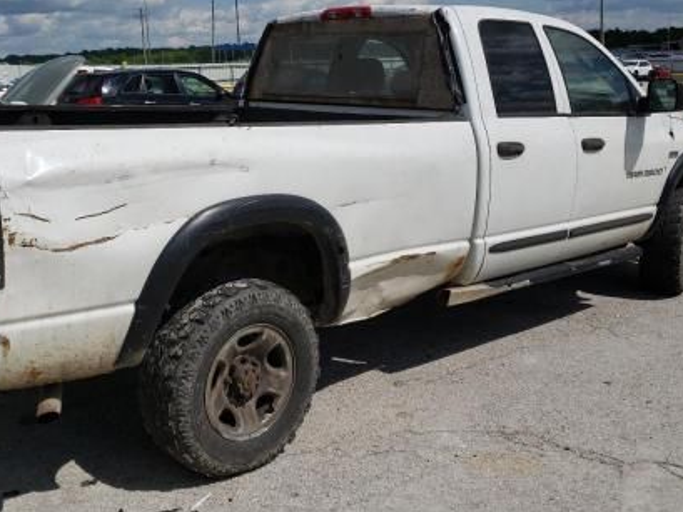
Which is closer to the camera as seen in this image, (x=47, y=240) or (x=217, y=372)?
(x=47, y=240)

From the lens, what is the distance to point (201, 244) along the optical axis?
3272 millimetres

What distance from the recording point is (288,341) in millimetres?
3708

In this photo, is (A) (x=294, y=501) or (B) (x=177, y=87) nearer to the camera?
(A) (x=294, y=501)

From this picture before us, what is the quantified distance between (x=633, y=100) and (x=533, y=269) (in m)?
1.44

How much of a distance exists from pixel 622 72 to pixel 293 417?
3.34 m

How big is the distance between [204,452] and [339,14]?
2781 millimetres

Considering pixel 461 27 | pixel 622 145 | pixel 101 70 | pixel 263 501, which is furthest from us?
pixel 101 70

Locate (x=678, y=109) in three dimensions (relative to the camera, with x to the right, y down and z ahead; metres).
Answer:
(2.12, -0.93, 5.76)

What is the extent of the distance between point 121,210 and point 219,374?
2.73 feet

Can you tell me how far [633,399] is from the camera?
15.0 ft

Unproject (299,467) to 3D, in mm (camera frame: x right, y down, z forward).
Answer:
(-175, 875, 3744)

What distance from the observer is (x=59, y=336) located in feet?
9.80

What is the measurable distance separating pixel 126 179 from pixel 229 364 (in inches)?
35.9

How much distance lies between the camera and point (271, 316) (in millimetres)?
3576

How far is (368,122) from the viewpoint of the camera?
4.07 meters

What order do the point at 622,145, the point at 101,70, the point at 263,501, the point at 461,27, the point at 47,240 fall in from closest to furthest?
1. the point at 47,240
2. the point at 263,501
3. the point at 461,27
4. the point at 622,145
5. the point at 101,70

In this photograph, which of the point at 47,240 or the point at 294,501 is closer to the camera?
the point at 47,240

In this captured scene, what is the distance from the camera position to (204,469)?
3.48 metres

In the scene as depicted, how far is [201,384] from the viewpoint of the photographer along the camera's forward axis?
3378 mm

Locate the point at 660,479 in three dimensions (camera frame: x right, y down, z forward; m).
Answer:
(1.27, 0.89, 3.74)

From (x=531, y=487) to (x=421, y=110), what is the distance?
205 cm

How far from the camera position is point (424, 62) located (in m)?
4.75
